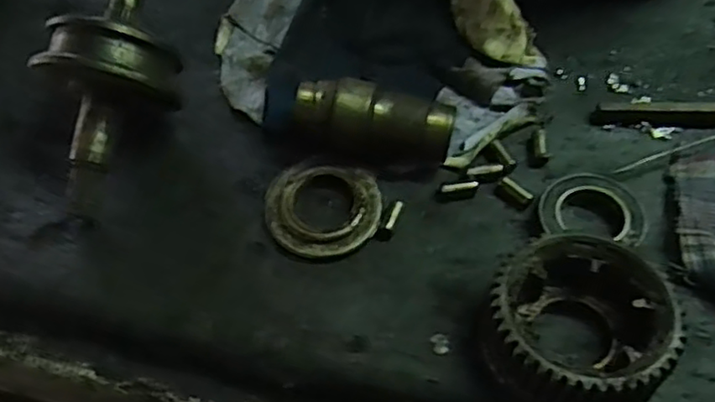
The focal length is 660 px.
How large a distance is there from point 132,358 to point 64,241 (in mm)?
61

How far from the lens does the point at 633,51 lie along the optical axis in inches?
12.93

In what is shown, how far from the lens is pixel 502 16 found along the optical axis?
0.311 metres

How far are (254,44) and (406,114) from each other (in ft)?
0.341

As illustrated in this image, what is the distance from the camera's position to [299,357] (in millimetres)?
251

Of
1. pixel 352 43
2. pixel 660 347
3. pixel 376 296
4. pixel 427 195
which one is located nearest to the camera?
pixel 660 347

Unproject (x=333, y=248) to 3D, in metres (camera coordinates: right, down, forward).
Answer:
(-0.010, 0.020, 0.276)

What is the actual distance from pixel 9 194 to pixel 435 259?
0.642ft

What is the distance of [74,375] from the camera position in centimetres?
27.3

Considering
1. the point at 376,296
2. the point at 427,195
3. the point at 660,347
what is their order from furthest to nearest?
the point at 427,195 → the point at 376,296 → the point at 660,347

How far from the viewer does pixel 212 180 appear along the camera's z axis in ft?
0.984

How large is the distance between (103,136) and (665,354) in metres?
0.235

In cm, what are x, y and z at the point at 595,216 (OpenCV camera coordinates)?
(9.9, 0.7, 28.1)

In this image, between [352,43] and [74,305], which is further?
[352,43]

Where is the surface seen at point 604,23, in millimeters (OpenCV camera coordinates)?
(122, -87, 336)

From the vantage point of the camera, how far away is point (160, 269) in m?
0.274

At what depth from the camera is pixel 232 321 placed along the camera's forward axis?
25.8 centimetres

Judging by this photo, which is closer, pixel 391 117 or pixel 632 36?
pixel 391 117

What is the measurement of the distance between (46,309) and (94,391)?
4.1 centimetres

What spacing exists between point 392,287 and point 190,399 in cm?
9.6

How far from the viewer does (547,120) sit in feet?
1.013

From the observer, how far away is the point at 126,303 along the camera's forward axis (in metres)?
0.267
